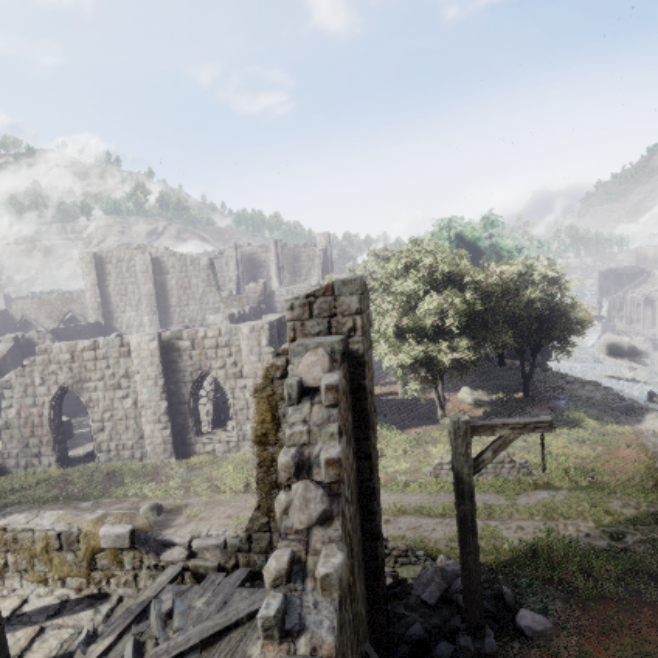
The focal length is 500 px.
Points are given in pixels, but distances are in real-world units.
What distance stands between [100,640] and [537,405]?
944 inches

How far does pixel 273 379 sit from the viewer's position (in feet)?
29.5

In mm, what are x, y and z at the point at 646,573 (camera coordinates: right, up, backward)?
(7014, -5413, -10842)

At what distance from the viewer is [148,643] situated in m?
7.58

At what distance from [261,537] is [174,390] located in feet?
46.7

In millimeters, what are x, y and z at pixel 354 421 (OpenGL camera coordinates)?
(448, -1600, -8518)

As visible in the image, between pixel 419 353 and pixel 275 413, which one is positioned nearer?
pixel 275 413

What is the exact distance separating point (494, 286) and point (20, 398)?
2183 cm

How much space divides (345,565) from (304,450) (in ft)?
4.97

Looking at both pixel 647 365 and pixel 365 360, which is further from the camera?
pixel 647 365

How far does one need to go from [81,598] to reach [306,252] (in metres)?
42.7

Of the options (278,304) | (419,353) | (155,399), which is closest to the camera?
(419,353)

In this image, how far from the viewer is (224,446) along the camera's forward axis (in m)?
22.4

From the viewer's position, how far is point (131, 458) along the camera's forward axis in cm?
2300

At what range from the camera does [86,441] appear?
27.9 metres

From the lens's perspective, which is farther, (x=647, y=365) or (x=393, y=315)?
(x=647, y=365)

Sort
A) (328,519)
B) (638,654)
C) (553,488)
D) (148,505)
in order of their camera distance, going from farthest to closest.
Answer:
1. (148,505)
2. (553,488)
3. (638,654)
4. (328,519)

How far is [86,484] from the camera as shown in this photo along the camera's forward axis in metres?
20.9

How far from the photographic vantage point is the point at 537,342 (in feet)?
96.0

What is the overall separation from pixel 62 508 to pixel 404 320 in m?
14.9

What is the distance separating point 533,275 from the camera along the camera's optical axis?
2889cm

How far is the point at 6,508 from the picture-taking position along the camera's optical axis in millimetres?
19134

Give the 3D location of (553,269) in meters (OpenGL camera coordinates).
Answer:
(12.74, 3.34, -28.00)
